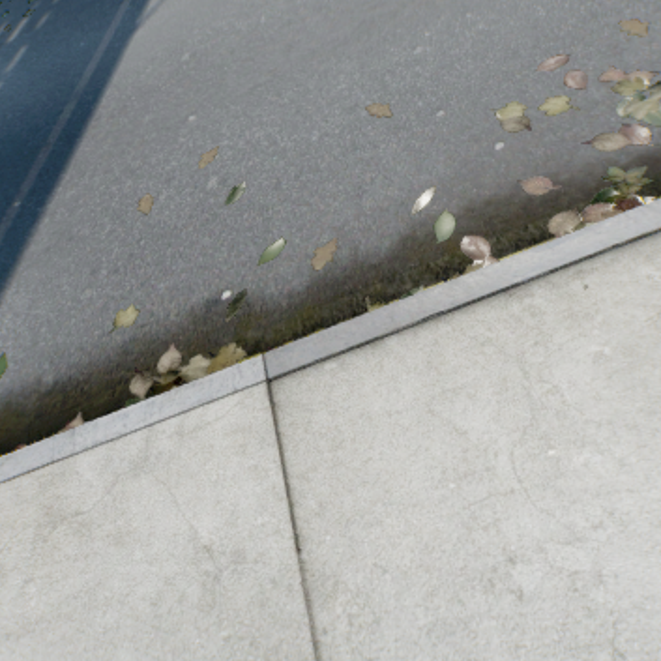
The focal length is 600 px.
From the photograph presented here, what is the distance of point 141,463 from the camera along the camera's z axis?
6.98ft

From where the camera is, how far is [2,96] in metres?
5.26

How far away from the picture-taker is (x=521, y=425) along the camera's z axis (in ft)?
5.77

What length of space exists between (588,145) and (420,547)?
1.91 m

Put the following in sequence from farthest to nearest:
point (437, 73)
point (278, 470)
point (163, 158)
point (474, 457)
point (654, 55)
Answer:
point (163, 158) → point (437, 73) → point (654, 55) → point (278, 470) → point (474, 457)

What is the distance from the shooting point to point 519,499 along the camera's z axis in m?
1.64

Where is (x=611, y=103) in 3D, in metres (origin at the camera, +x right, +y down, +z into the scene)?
(1.27, -1.03, 2.72)

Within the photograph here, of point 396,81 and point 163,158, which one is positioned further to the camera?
point 163,158

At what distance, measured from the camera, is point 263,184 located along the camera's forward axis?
3.22 meters

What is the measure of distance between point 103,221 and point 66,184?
2.19 feet

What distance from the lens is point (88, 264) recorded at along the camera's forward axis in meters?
3.31

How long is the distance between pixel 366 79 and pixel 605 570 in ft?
9.59

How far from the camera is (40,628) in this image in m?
1.88

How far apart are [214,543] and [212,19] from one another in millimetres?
4303

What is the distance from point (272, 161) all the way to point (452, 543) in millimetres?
2361

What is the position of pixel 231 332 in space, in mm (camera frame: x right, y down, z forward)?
(-440, 6, 2650)

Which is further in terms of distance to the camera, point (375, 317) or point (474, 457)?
point (375, 317)

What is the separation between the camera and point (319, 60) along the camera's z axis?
150 inches

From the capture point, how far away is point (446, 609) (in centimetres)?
154

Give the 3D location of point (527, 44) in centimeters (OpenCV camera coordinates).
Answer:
(104, -153, 319)

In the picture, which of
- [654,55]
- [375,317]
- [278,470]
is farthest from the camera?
[654,55]

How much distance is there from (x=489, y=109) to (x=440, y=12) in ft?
3.65

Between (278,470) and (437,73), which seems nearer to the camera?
(278,470)
